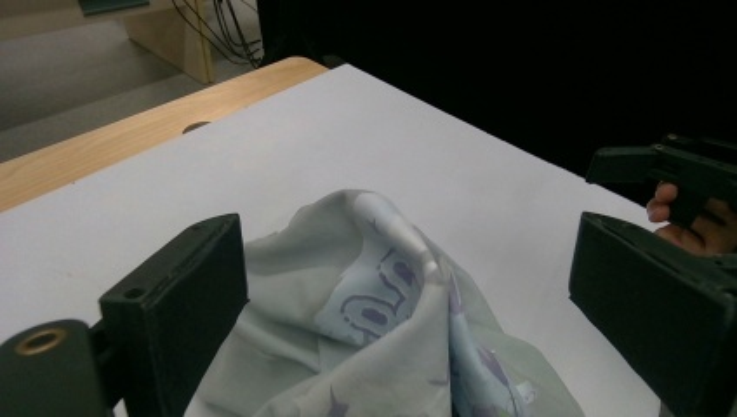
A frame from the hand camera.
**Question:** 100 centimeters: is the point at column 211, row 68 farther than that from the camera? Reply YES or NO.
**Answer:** YES

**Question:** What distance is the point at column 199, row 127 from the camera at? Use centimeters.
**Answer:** 42.5 centimeters

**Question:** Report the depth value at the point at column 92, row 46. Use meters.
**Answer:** 1.694 meters

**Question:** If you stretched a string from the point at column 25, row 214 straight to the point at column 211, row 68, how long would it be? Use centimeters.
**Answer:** 146.3 centimeters

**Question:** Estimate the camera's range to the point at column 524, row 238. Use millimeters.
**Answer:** 376 millimeters

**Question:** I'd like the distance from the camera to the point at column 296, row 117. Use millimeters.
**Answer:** 468 millimeters

